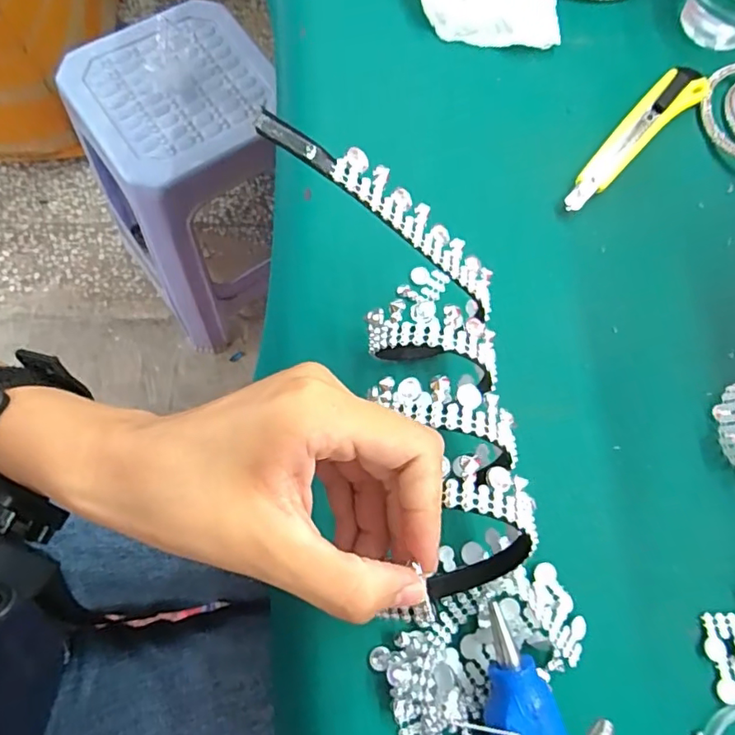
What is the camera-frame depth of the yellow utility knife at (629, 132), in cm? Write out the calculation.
Edges: (563, 208), (707, 78)
Physical size across the view ~ 11.3 cm
Size in pixels = sqrt((707 - 563)**2 + (208 - 78)**2) = 194 px
Focal length ~ 550 px
Distance = focal length * physical size / size in pixels = 550 * 11.3 / 194 = 32.0 cm
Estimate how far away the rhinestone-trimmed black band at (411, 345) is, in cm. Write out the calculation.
Edges: (265, 110), (444, 599)
Physical size across the view ~ 21.0 cm
Size in pixels = sqrt((444 - 265)**2 + (599 - 110)**2) = 521 px
Distance = focal length * physical size / size in pixels = 550 * 21.0 / 521 = 22.2 cm
